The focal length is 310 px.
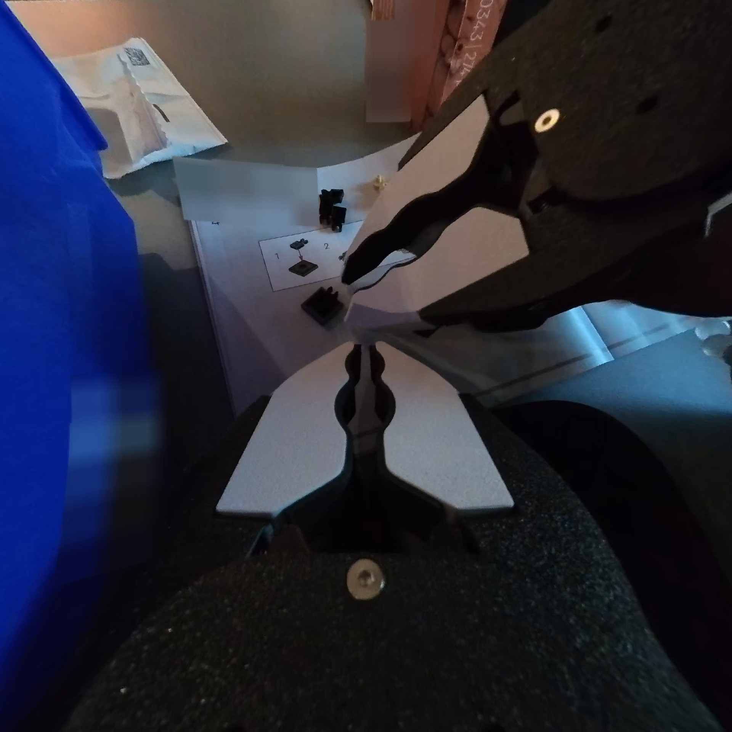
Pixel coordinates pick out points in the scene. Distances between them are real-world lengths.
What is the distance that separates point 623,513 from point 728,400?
4.13 inches

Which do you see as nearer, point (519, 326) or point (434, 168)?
point (434, 168)

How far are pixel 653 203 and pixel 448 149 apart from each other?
72mm

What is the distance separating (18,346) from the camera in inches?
2.69

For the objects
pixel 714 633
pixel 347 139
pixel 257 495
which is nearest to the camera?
pixel 257 495

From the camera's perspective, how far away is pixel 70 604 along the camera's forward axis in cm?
6.5

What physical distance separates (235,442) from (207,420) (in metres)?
0.072

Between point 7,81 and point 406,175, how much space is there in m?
0.127

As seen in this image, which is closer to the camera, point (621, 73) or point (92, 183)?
point (621, 73)

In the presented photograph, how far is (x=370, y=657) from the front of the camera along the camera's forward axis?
0.137ft

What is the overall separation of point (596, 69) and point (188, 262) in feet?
0.594

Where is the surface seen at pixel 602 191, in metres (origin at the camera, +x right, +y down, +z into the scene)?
(0.056, -0.042, 0.073)

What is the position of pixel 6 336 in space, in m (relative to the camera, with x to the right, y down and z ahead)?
(-0.077, -0.006, 0.066)

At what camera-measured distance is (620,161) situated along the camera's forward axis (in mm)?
72

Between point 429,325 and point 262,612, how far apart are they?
100mm

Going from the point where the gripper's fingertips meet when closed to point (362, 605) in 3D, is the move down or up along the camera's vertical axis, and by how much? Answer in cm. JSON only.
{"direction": "down", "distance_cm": 4.5}

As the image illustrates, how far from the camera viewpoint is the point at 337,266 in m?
0.175

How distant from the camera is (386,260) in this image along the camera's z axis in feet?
0.580

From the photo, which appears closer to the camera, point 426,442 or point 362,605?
point 362,605

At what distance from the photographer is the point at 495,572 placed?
0.165 feet

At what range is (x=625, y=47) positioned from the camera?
0.243 ft

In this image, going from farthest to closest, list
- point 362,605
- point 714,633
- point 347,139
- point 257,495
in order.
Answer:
point 347,139, point 714,633, point 257,495, point 362,605

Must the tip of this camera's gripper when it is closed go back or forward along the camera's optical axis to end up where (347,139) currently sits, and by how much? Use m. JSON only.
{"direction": "forward", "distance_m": 0.065}

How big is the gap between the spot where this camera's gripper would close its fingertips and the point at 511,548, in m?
0.101

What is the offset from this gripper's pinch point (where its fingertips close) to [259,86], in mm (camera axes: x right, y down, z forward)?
(-77, -192, 76)

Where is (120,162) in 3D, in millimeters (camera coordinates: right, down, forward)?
(-145, -120, 182)

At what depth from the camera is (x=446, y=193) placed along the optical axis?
0.113 metres
